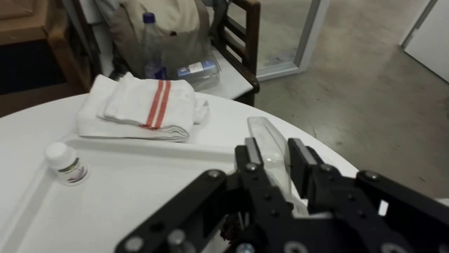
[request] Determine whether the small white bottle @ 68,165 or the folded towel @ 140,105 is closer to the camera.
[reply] small white bottle
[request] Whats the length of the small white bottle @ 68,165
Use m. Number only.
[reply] 0.072
